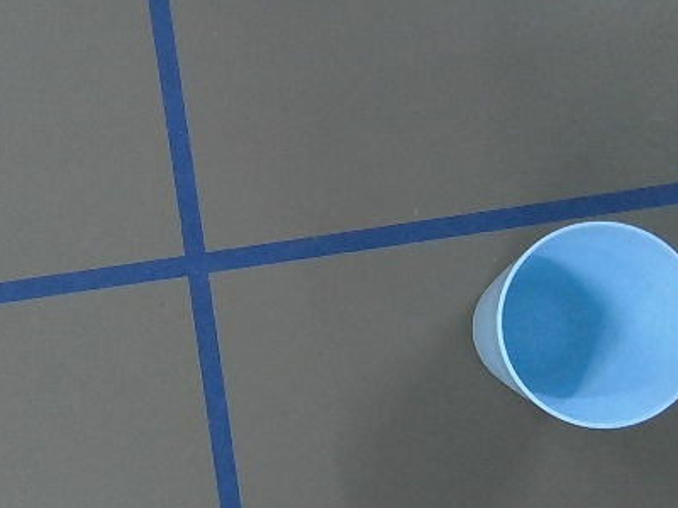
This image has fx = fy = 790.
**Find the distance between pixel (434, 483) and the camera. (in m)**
0.376

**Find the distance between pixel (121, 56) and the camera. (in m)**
0.384

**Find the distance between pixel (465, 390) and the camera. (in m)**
0.382

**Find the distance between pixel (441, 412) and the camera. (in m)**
0.380

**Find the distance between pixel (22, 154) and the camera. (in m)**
0.375

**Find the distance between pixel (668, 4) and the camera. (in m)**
0.406

